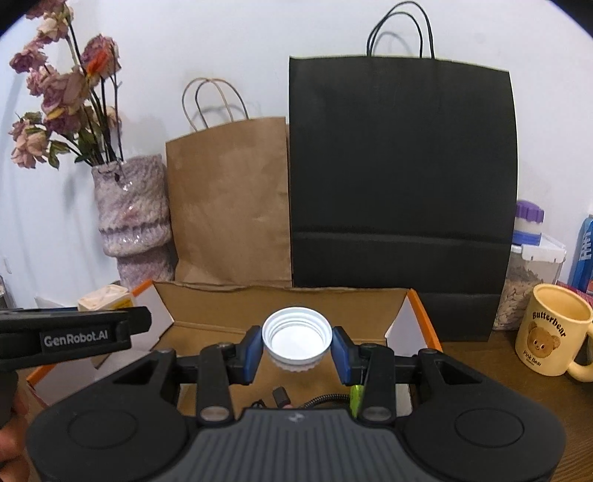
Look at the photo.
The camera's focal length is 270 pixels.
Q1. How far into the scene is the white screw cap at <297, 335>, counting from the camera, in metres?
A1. Around 0.141 metres.

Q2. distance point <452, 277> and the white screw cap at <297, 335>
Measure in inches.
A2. Around 8.6 inches.

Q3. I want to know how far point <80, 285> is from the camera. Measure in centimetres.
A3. Around 62.8 centimetres.

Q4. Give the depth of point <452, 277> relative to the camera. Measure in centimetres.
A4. Around 27.2 centimetres.

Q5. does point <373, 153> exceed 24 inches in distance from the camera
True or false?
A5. False.

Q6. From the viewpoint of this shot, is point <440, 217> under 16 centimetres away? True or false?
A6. False.

